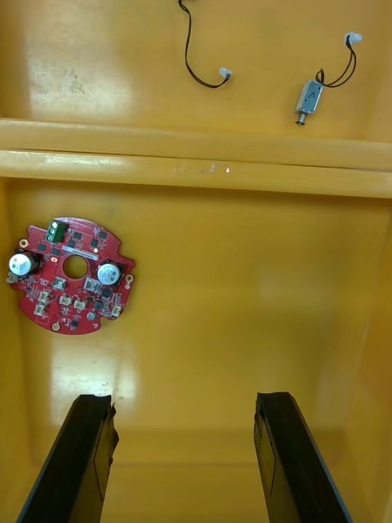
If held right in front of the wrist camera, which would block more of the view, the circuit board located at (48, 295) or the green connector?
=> the circuit board
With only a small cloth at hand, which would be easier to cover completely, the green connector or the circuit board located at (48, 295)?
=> the green connector
